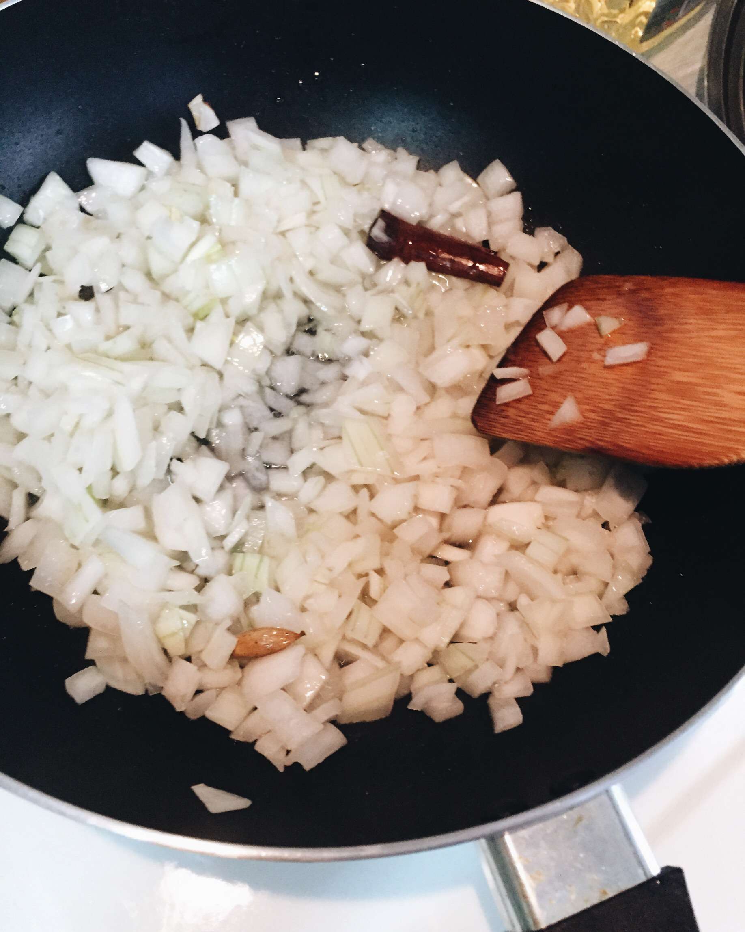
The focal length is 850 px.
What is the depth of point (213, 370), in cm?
28.5
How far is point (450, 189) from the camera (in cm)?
31.9
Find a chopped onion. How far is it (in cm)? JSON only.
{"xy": [220, 799], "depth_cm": 22.1}
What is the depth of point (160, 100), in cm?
30.5
